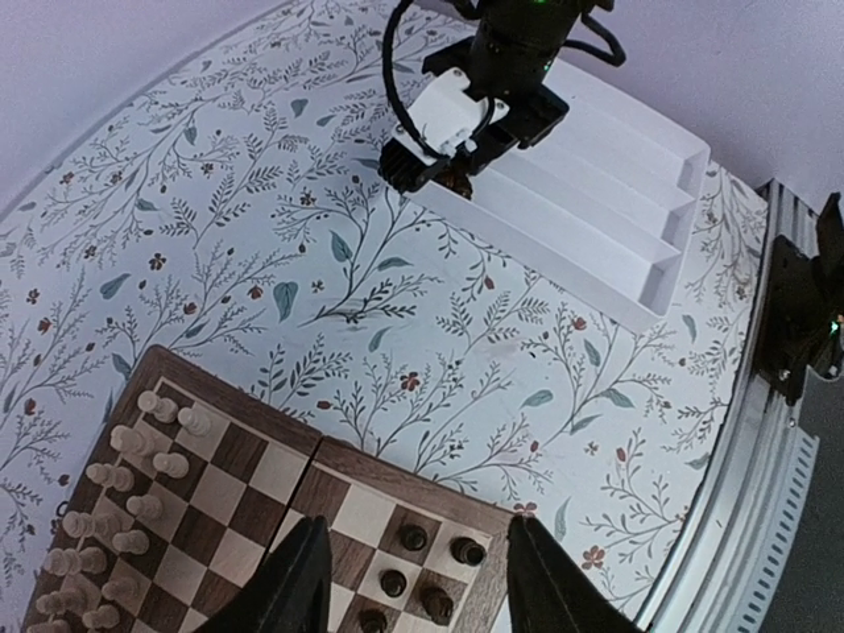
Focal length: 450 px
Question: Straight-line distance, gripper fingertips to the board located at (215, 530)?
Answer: 20.7 cm

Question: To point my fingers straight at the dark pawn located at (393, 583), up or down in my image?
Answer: down

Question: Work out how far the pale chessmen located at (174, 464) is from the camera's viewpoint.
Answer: 23.7 cm

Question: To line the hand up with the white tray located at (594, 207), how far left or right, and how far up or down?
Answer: right: 15.7 cm, up: 0.8 cm

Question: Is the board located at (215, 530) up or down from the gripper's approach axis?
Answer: down

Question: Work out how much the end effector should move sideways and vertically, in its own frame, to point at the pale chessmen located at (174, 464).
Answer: left: 15.0 cm, down: 10.1 cm

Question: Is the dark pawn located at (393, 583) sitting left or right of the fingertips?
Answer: left

